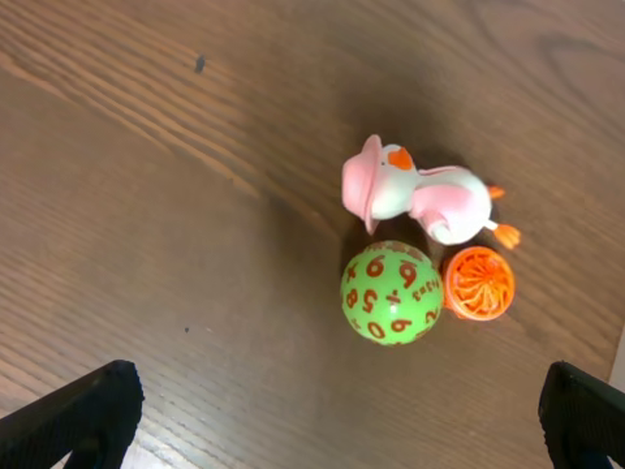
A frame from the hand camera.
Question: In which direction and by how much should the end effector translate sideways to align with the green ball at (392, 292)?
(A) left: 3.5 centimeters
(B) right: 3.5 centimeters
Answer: (B)

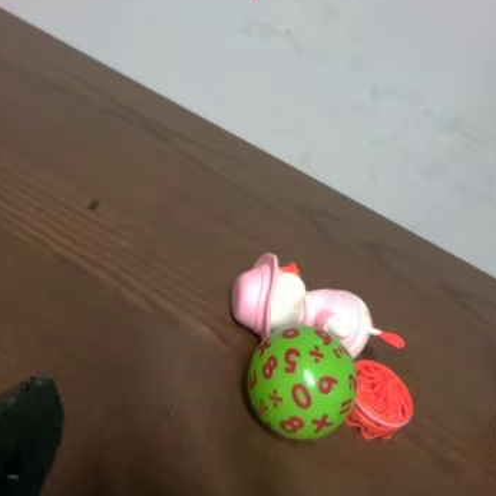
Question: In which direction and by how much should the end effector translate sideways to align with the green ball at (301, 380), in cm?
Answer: right: 1.6 centimeters

